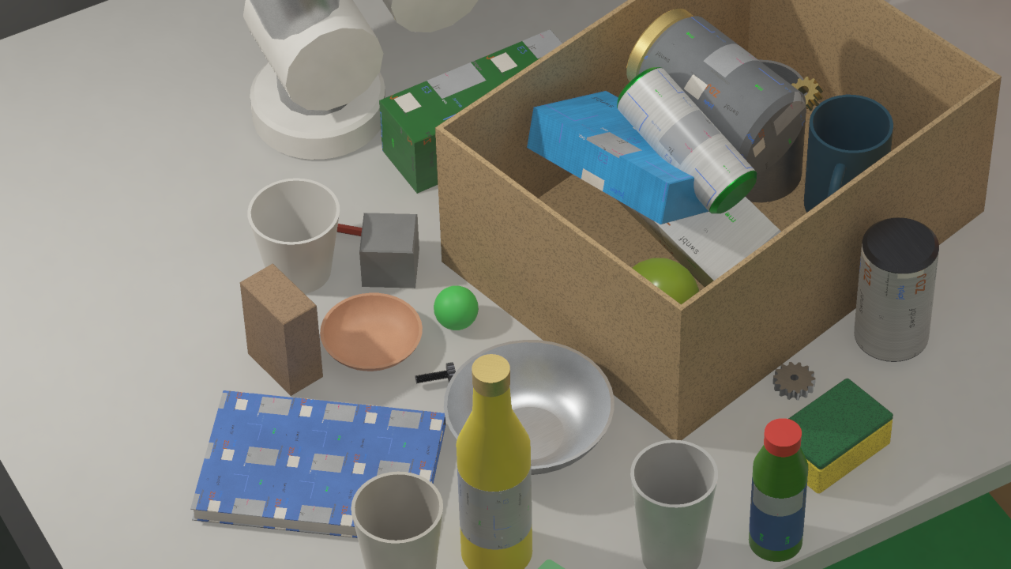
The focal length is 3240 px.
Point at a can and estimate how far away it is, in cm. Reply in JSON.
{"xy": [686, 139], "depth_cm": 278.9}
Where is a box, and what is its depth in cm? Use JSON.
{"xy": [281, 329], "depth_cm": 277.5}
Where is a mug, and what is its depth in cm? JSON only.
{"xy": [843, 144], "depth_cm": 297.2}
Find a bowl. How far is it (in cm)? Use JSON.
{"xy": [371, 331], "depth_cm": 288.1}
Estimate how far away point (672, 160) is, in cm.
280.0
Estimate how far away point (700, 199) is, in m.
2.80
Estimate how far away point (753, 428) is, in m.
2.80
